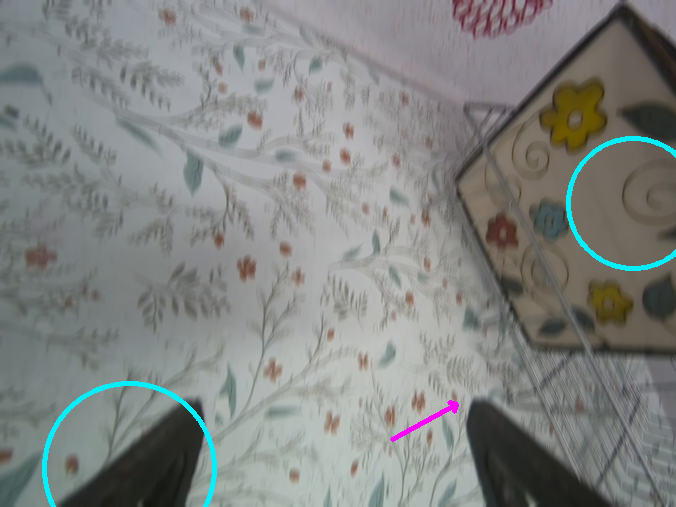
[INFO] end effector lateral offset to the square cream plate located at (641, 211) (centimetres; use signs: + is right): +21.8
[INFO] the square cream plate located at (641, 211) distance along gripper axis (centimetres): 12.8
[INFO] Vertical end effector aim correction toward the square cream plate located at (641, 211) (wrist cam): up
